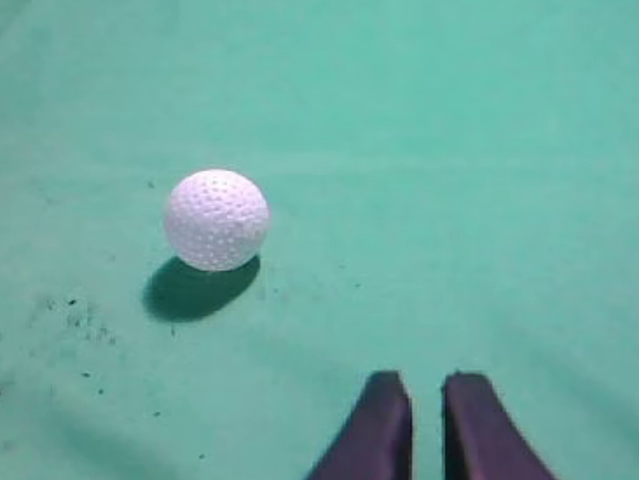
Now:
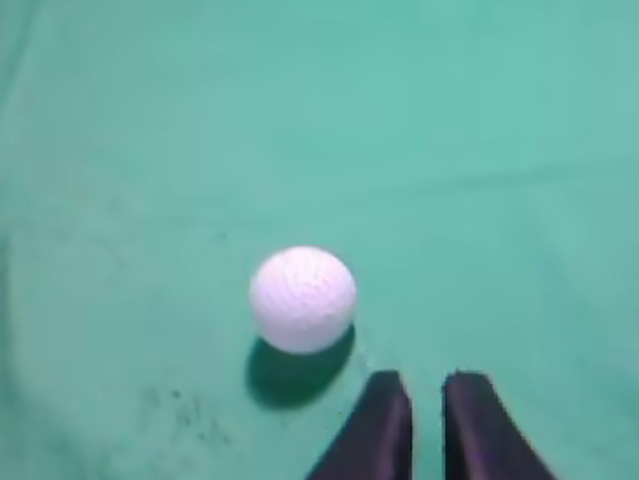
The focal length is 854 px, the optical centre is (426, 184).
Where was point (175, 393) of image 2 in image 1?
[70, 300]
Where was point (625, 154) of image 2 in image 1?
[537, 163]
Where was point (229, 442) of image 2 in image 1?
[116, 342]
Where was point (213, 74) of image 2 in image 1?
[174, 73]
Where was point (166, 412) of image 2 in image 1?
[58, 314]
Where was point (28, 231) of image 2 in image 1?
out of view
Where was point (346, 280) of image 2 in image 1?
[260, 207]
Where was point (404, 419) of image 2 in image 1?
on the gripper
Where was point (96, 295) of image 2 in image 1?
[15, 220]
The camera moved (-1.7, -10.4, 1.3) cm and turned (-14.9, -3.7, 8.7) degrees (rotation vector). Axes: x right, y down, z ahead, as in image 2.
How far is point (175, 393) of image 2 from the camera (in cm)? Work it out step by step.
Match in image 1: (70, 300)
Lens distortion: small
With the camera's turn undone = (70, 300) rotated by (14.9, 3.7, -8.7) degrees = (140, 124)
Shift in y = 124 - 393 = -269 px
Pixels from centre = 124 - 184 = -60 px
Depth = (focal length · move down - pixels from centre · move ahead) / shift = (854 · (-10.4) - (-60) · 1.3) / (-269) = (-8881.6 - (-78)) / (-269) = -8803.6 / (-269) = 32.7 cm
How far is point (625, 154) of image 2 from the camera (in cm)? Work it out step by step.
Match in image 1: (537, 163)
Lens distortion: small
With the camera's turn undone = (537, 163) rotated by (14.9, 3.7, -8.7) degrees = (578, -89)
Shift in y = -89 - 154 = -243 px
Pixels from centre = -89 - 184 = -273 px
Depth = (focal length · move down - pixels from centre · move ahead) / shift = (854 · (-10.4) - (-273) · 1.3) / (-243) = (-8881.6 - (-354.9)) / (-243) = -8526.7 / (-243) = 35.1 cm
